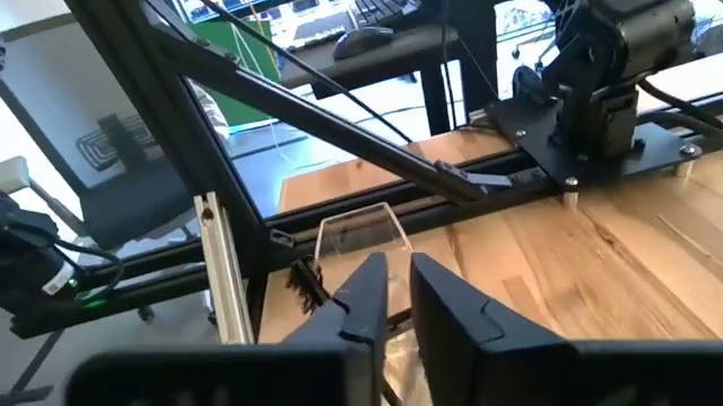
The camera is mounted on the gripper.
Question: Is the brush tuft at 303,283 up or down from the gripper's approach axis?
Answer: down

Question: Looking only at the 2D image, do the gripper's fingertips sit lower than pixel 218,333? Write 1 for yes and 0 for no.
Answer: 0

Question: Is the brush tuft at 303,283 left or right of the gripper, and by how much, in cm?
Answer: 7 cm left

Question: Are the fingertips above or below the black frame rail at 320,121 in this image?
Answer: below

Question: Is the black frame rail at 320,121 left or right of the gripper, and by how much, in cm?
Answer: 5 cm left

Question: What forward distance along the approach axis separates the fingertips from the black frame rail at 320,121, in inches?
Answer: 8 in

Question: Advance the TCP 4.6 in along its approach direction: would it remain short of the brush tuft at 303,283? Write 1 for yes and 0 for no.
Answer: 1

